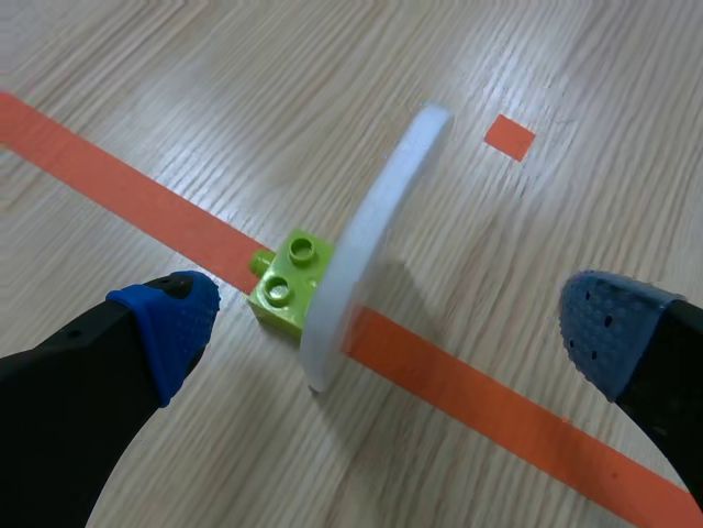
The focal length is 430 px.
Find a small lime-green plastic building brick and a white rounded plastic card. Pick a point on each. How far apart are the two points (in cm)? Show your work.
Small lime-green plastic building brick: pixel (291, 272), depth ≈ 15.2 cm
White rounded plastic card: pixel (343, 288), depth ≈ 7.7 cm
Gap across the image ≈ 2.0 cm
Depth gap = 15.2 - 7.7 = 7.5 cm
Straight-line distance = √(gap across the image² + depth gap²) = √(2.0² + 7.5²) = 7.8 cm
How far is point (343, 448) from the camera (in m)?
0.152
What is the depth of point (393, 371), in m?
0.163
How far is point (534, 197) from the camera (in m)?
0.192
